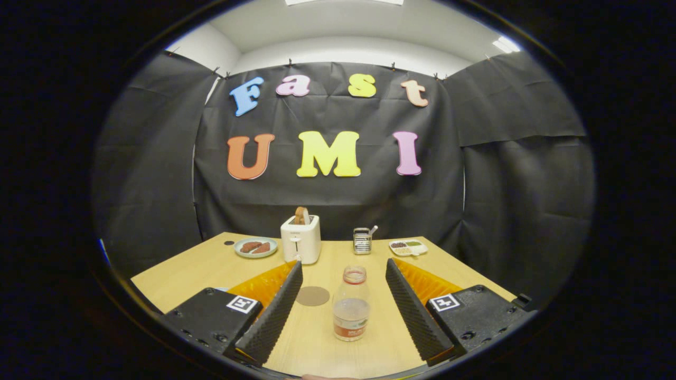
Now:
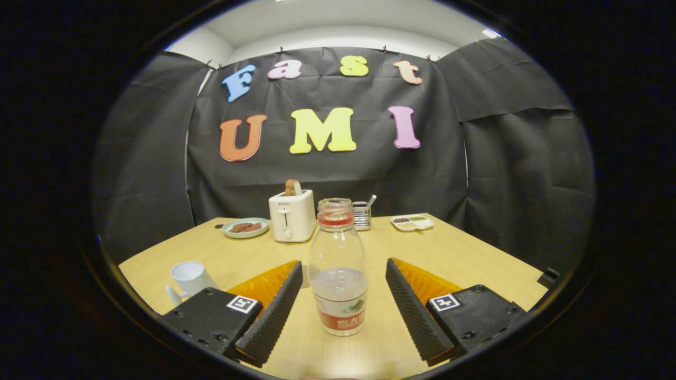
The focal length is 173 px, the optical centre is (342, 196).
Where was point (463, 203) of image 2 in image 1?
[458, 226]
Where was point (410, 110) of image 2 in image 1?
[414, 135]
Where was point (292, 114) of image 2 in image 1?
[300, 135]
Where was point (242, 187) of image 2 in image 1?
[249, 205]
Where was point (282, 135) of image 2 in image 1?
[290, 157]
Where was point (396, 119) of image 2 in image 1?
[400, 145]
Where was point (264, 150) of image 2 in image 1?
[272, 171]
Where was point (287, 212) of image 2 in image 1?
[298, 241]
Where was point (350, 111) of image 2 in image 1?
[356, 135]
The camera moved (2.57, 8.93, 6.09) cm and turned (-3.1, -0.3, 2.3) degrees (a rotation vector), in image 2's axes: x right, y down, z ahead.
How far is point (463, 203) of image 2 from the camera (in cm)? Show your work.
Same point in image 1: (458, 226)
Lens distortion: too large to triangulate
Depth: about 91.6 cm
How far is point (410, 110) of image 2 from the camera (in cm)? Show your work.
Same point in image 1: (414, 135)
Lens distortion: too large to triangulate
Depth: about 84.7 cm
